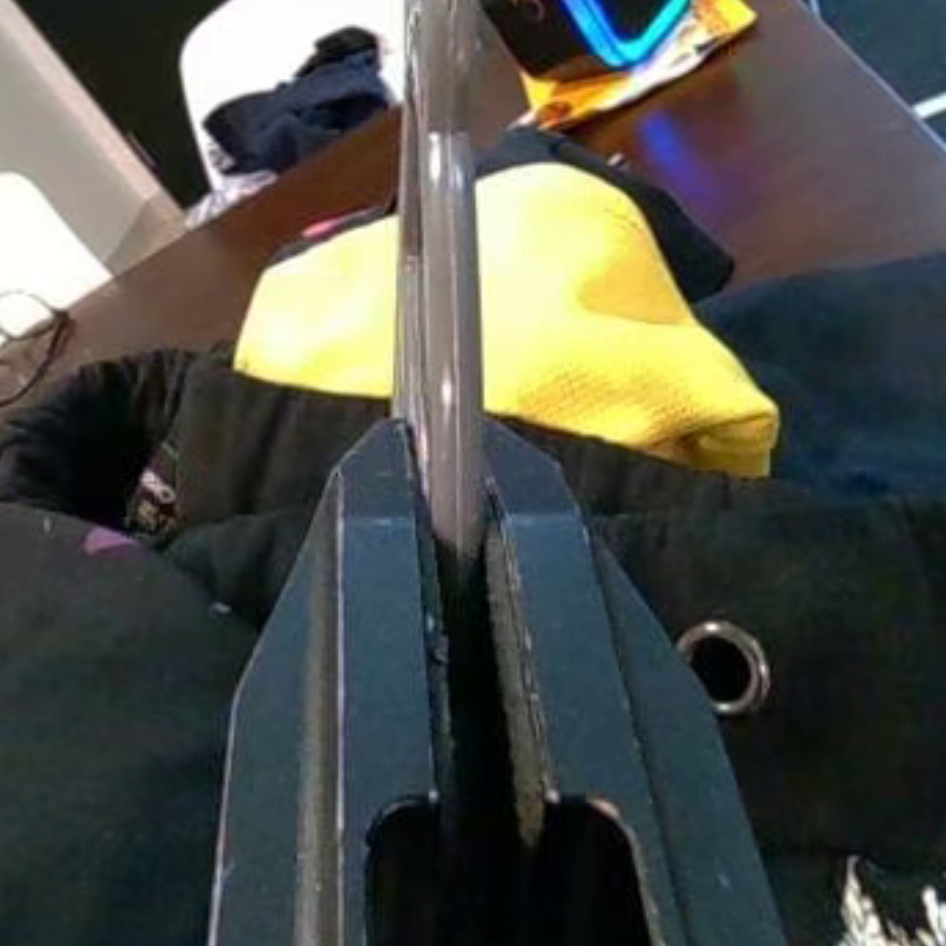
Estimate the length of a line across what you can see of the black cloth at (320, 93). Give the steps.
True size: about 17.0 cm
Edge pixels: (226, 153), (378, 58)
Size in the image = sqrt((378 - 226)^2 + (153 - 58)^2) = 179 px
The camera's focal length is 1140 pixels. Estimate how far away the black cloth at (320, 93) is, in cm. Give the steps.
Depth = focal length * true size / size in the image = 1140 * 17.0 / 179 = 108.3 cm
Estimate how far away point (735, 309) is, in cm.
31.5
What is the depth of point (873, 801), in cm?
13.8
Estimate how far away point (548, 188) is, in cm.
22.4
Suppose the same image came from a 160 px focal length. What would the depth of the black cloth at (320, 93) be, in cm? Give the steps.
Depth = focal length * true size / size in the image = 160 * 17.0 / 179 = 15.2 cm
